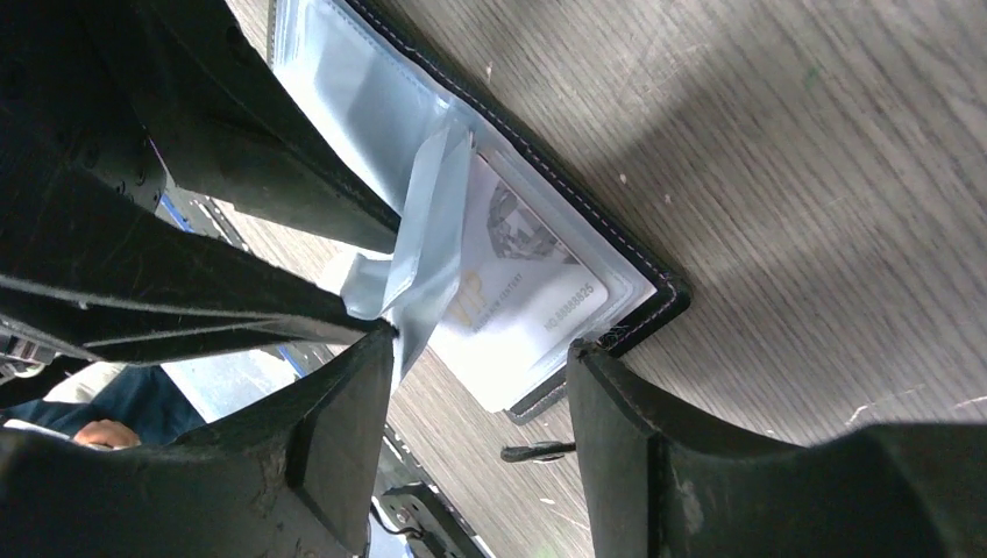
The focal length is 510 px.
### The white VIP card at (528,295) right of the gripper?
Yes.

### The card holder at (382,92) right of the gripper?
No.

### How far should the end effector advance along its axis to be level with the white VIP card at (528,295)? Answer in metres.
0.011 metres.

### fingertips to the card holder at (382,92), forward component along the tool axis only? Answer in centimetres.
5.9 centimetres.

